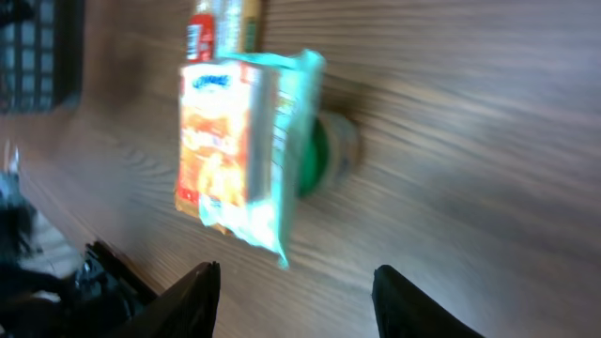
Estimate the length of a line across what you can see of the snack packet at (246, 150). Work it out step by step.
Actual size ≈ 7.0 cm
Edges: (182, 139), (300, 159)
Size in pixels = √((300 - 182)² + (159 - 139)²) = 120 px
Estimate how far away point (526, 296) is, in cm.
20.3
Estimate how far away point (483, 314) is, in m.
0.219
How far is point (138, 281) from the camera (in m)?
0.481
